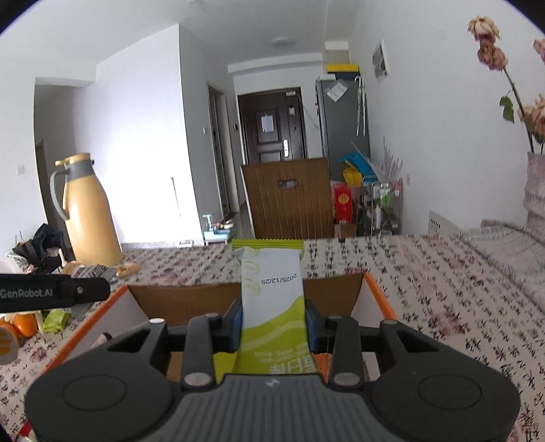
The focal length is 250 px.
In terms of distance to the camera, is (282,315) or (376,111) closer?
(282,315)

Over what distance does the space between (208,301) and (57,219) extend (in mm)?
4442

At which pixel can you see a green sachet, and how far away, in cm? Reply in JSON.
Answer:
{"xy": [272, 302], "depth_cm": 13.7}

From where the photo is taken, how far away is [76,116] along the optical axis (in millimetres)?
2429

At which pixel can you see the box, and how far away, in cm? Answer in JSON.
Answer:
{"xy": [191, 300], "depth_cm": 31.9}

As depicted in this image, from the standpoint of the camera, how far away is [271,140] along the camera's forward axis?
14.754 ft

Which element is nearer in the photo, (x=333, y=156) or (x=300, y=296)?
(x=300, y=296)

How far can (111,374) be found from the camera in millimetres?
49

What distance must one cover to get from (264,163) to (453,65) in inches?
41.64

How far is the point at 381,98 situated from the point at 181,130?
2.075 m

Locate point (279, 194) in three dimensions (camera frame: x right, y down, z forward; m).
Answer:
(0.023, -0.227, 1.118)

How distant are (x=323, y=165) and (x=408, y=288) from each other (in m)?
0.886

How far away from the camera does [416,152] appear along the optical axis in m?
1.424

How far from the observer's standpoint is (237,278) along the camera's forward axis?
46.6 centimetres

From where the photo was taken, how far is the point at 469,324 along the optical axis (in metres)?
0.254

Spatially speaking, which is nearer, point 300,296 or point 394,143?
point 300,296

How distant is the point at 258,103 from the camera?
4243 millimetres

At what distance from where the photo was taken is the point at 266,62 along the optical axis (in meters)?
3.600

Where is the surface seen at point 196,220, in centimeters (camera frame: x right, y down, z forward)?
(-88.1, -29.3, 279.8)
